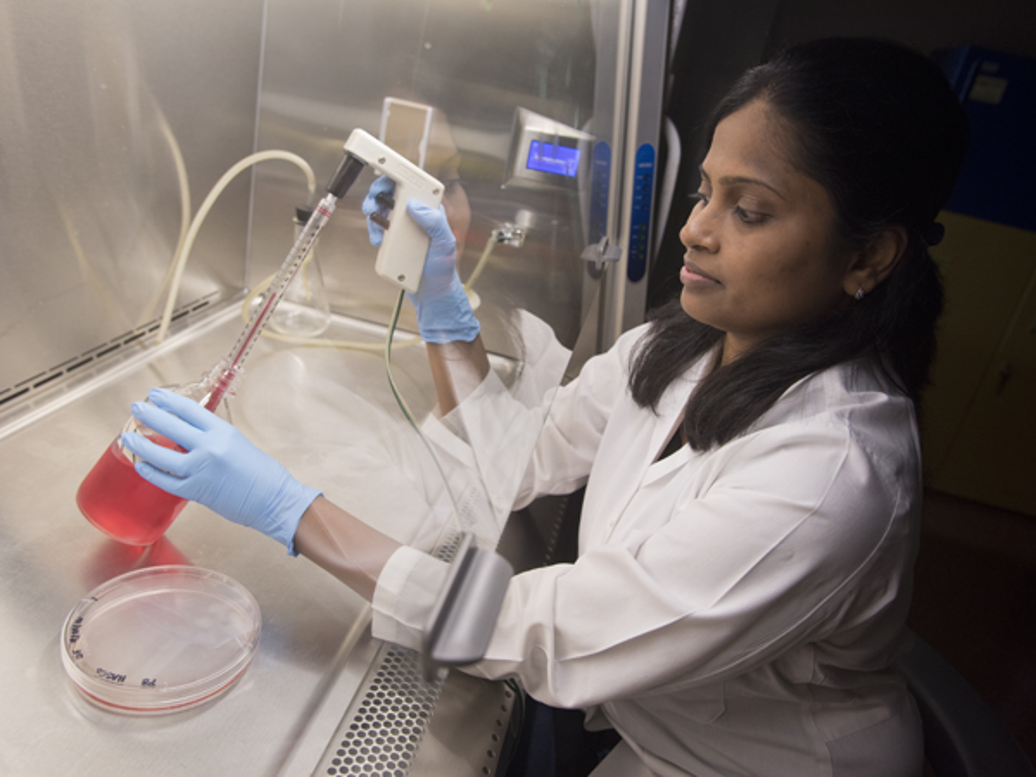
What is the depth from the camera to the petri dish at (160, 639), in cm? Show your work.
Edges: (60, 639), (257, 639)
Real size across the view ≈ 20.8 cm
Size in pixels = 257 − 60 = 197 px
Focal length ≈ 680 px
Distance from the camera = focal length × real size ÷ size in pixels = 680 × 20.8 ÷ 197 = 71.8 cm
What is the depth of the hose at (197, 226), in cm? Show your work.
Edges: (156, 335), (315, 181)
Real size across the view ≈ 41.2 cm
Size in pixels = √((315 − 156)² + (335 − 181)²) = 221 px
Distance from the camera = focal length × real size ÷ size in pixels = 680 × 41.2 ÷ 221 = 126.8 cm
